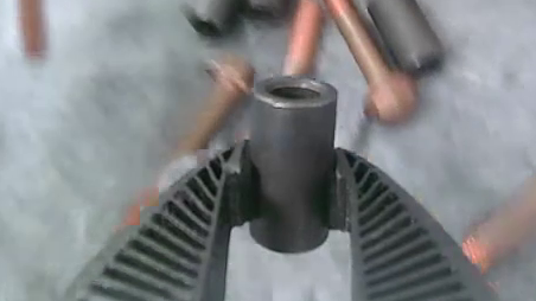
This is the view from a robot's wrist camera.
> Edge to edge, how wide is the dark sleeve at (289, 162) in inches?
0.7 inches
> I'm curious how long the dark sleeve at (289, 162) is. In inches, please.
1.6 inches
